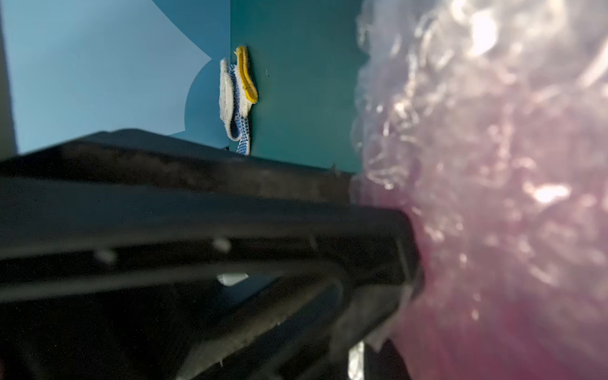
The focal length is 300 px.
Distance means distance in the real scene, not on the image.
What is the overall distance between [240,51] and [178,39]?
0.134 m

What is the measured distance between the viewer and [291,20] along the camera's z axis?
0.275 m

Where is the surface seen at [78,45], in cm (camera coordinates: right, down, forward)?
(-29.5, -18.2, 43.0)

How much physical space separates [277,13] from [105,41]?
28.0cm

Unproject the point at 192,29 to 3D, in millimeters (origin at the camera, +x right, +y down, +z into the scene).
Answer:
(-163, -227, 459)

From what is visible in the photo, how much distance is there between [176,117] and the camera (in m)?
0.537

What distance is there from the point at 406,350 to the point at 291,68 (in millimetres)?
259

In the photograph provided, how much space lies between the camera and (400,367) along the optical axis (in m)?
0.075

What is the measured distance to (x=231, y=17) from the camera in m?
0.434

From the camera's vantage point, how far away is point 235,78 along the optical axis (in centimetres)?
42.3

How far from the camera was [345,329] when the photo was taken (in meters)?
0.076

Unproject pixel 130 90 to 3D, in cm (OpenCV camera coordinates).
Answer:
(-25.8, -14.4, 48.9)

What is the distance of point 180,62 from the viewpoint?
486 millimetres

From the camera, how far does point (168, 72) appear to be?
490 millimetres

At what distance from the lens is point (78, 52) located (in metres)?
0.435
